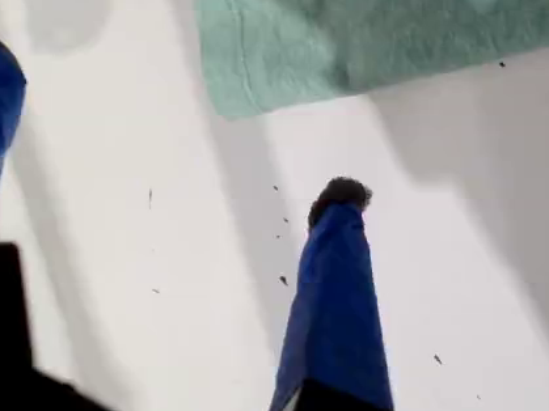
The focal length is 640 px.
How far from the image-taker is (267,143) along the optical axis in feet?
0.78

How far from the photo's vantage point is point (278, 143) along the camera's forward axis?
9.21 inches

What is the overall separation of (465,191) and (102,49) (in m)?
0.16

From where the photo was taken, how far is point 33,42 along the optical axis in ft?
0.97

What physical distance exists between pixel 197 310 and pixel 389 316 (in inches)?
3.96

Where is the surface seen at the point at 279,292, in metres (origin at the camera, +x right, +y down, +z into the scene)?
(0.002, 0.035, 0.257)

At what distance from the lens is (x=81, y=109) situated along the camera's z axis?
0.960 ft

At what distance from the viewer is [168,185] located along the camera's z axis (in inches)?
10.88

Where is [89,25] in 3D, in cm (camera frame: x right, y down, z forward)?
(-7.4, -7.3, 27.1)

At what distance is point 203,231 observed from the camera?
0.27m

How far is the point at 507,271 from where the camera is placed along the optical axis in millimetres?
196

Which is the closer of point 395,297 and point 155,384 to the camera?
point 395,297

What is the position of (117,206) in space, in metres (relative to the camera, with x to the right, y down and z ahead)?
(-0.072, 0.001, 0.302)

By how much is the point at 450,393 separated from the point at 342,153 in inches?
3.68

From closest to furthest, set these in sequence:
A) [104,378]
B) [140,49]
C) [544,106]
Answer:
[544,106] < [140,49] < [104,378]

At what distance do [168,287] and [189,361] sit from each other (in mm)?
40

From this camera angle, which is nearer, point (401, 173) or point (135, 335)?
point (401, 173)

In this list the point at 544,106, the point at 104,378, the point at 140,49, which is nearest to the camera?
the point at 544,106

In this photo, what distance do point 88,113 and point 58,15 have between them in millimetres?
41

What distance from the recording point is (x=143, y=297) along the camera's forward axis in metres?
0.31

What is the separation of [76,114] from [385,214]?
0.15 meters

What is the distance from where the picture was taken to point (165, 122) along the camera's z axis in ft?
0.87
